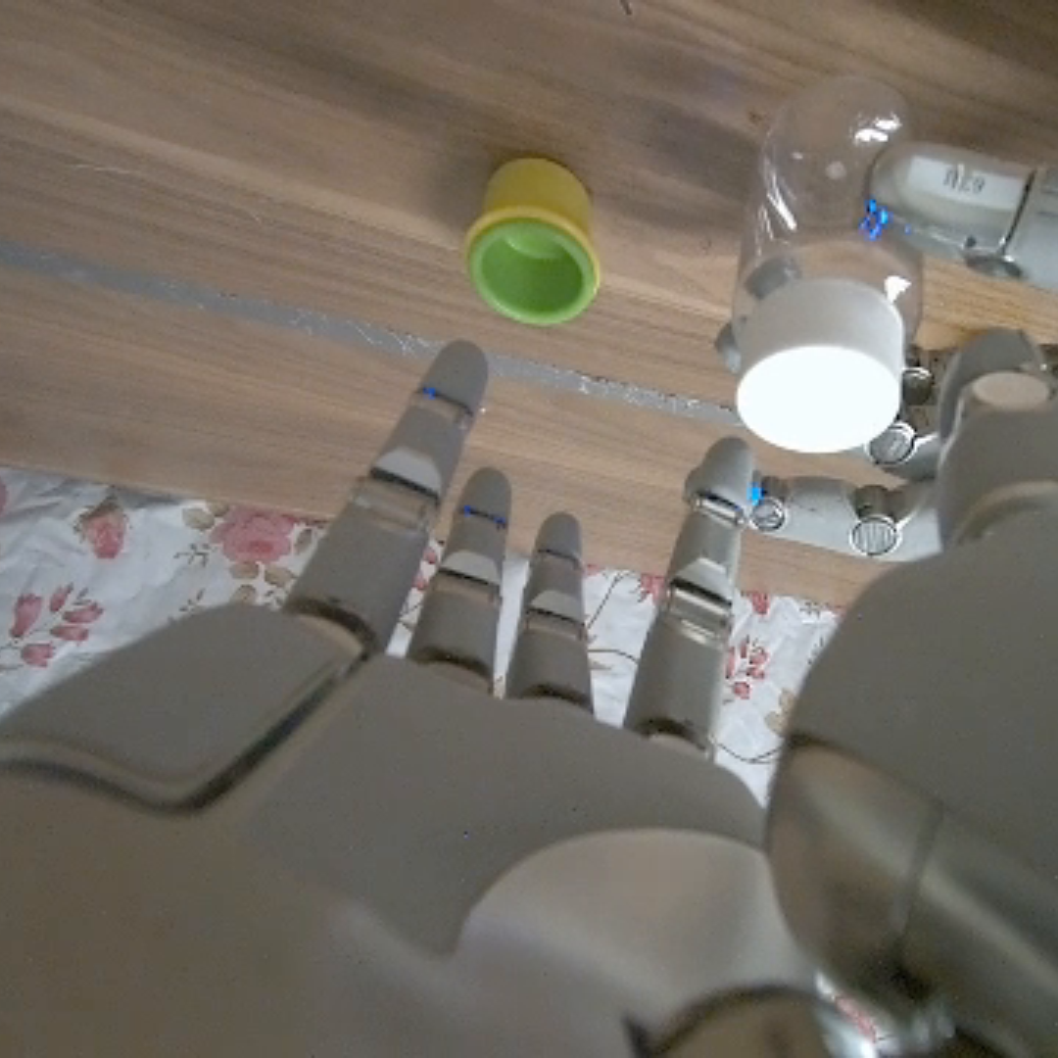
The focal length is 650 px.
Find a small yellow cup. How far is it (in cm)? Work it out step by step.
Location: (530, 236)
Edge pixels: (465, 242), (589, 242)
Size in the image = 589 - 465 = 124 px
True size ~ 4.7 cm
Distance from the camera = focal length * true size / size in the image = 650 * 4.7 / 124 = 24.6 cm
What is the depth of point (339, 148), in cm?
25.5
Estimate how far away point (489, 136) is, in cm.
24.9
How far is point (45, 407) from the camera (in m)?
0.421
